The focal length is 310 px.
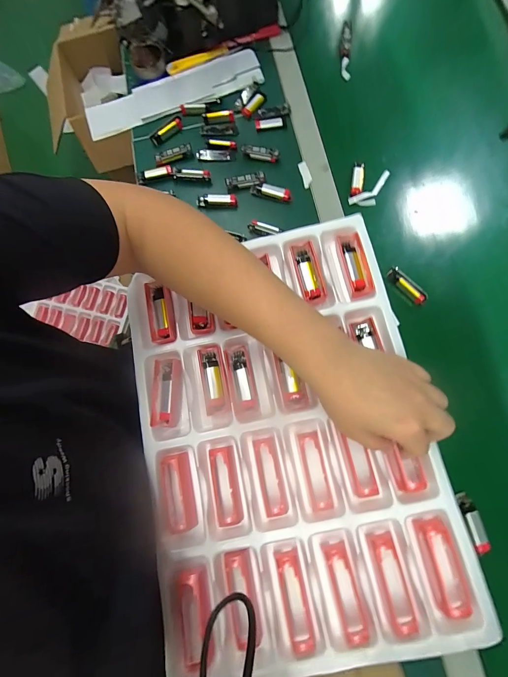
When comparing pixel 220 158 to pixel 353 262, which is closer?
pixel 353 262

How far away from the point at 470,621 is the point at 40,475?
0.392 metres

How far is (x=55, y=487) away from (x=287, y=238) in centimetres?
34.7

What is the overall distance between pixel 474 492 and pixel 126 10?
100.3cm

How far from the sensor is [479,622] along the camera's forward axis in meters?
0.282

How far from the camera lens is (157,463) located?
34.3cm

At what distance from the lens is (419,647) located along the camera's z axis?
0.282m

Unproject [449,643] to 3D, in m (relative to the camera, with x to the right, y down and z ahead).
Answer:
(0.178, 0.279, 0.279)

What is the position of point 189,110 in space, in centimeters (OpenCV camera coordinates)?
(-12.1, -43.0, 57.6)

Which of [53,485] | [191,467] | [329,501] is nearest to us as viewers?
[53,485]

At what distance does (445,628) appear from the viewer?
0.940 ft

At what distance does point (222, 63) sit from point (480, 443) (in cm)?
84.4

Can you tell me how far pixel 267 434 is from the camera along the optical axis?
1.132ft

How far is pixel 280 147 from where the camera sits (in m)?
0.537

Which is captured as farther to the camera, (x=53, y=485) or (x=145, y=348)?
(x=145, y=348)

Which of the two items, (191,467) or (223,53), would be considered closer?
(191,467)

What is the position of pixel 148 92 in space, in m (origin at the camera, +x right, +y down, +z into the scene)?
(-0.207, -0.483, 0.601)

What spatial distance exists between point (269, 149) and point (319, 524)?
1.830ft

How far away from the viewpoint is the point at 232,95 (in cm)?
57.6

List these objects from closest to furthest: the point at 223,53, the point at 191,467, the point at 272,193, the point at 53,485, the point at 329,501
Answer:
the point at 53,485 < the point at 329,501 < the point at 191,467 < the point at 272,193 < the point at 223,53

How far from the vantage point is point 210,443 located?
1.172 ft

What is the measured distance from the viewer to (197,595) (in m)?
0.305

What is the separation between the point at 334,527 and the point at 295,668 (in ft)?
0.415
